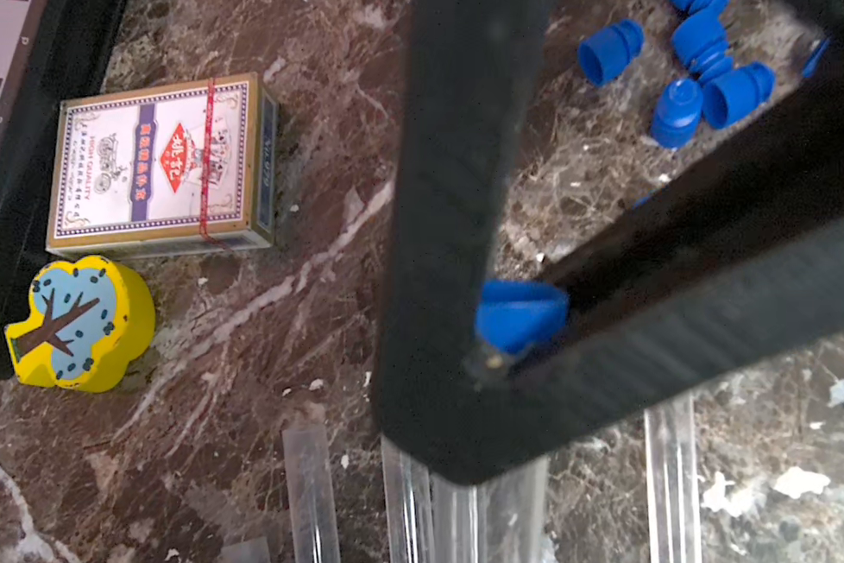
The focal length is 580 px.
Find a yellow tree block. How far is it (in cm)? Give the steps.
Location: (88, 329)
Endpoints: (73, 389), (88, 257)
Size in the image = sqrt((88 - 73)^2 + (389 - 257)^2) = 133 px
True size ≈ 4.8 cm
Depth = focal length * true size / size in the image = 580 * 4.8 / 133 = 20.9 cm
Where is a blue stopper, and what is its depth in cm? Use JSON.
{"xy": [612, 45], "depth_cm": 20.0}
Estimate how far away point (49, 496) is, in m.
0.233
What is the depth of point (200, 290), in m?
0.233
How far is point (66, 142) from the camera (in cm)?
23.4
